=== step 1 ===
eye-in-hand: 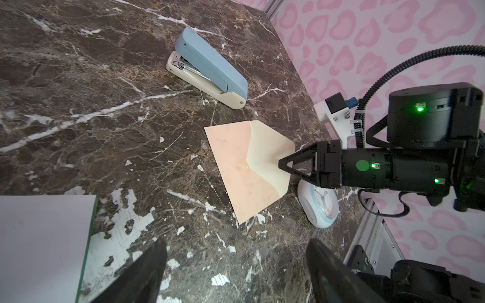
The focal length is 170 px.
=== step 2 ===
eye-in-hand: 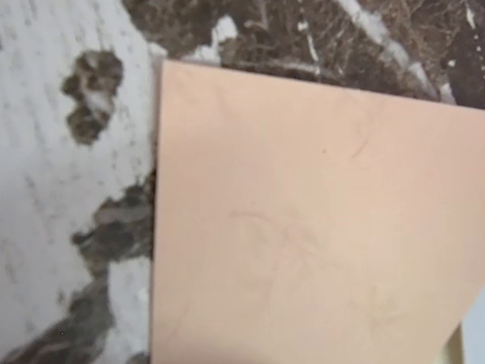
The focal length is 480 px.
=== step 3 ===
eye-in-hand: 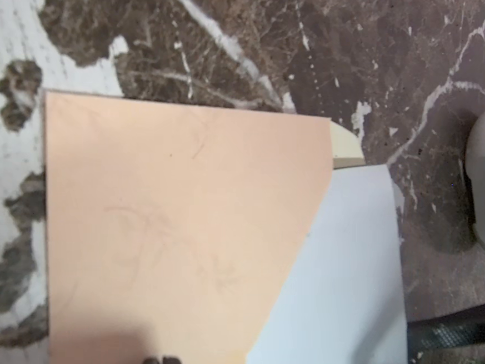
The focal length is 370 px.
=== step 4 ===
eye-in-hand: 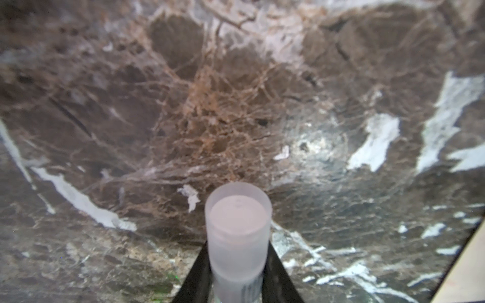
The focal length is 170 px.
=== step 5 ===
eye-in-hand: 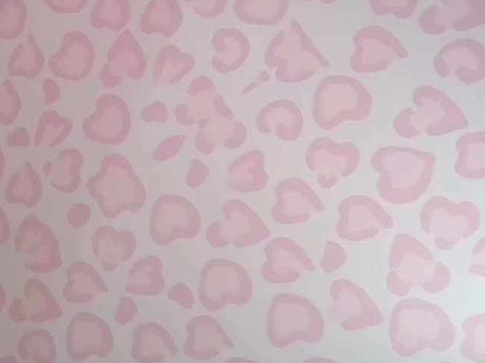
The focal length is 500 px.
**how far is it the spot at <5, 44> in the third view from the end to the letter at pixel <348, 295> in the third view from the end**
0.143m

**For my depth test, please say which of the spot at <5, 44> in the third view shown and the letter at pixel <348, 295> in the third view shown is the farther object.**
the letter at pixel <348, 295> in the third view shown

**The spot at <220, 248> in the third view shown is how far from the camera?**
0.114m

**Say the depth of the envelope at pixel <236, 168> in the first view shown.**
0.301m

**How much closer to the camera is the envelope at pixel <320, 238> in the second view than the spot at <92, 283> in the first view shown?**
0.061m

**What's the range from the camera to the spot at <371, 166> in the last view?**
0.769m

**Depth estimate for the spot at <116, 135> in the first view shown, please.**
0.217m

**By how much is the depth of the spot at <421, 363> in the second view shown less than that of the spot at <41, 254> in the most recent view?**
0.589m

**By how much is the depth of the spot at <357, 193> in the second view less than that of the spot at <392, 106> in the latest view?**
0.668m

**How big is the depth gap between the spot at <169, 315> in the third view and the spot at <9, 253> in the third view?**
0.031m

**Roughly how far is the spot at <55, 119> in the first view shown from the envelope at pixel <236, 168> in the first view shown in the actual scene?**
0.239m

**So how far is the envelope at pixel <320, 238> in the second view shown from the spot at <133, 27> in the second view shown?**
0.055m

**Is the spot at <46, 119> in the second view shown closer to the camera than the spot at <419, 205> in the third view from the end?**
yep

